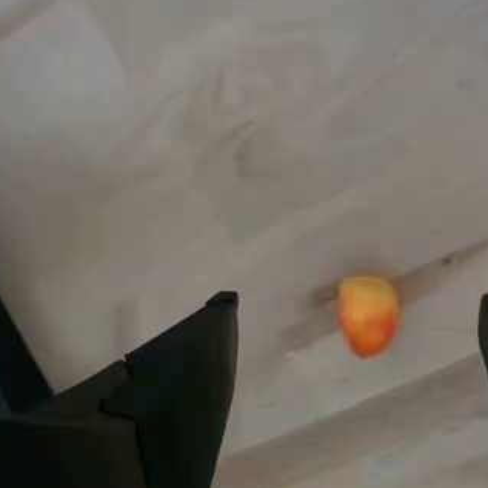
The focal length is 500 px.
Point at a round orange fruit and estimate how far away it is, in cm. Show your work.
Location: (365, 291)
Endpoints: (368, 276), (368, 356)
Size in pixels = 356 - 276 = 80 px
True size ≈ 3.7 cm
Distance from the camera = focal length × true size / size in pixels = 500 × 3.7 / 80 = 23.1 cm
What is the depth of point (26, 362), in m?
0.265
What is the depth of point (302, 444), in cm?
25.6
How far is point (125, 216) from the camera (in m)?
0.254
